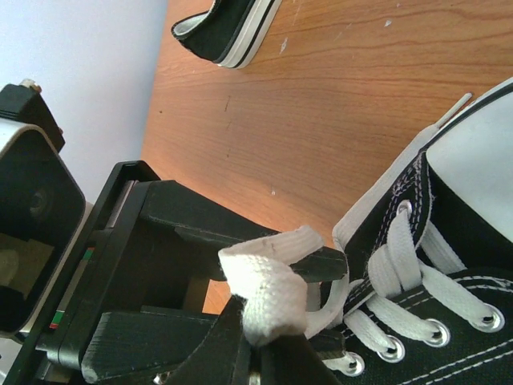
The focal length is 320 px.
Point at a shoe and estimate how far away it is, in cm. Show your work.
Position in the image: (225, 35)
Edge pixels: (172, 34), (265, 34)
Apparent size = 265 - 172 = 93 px
Real size ~ 8.4 cm
Distance from the camera = focal length * real size / apparent size = 320 * 8.4 / 93 = 28.9 cm
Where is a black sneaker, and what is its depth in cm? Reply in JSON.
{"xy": [428, 310], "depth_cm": 10.5}
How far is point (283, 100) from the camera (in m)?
0.255
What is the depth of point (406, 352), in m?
0.108
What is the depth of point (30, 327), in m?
0.109
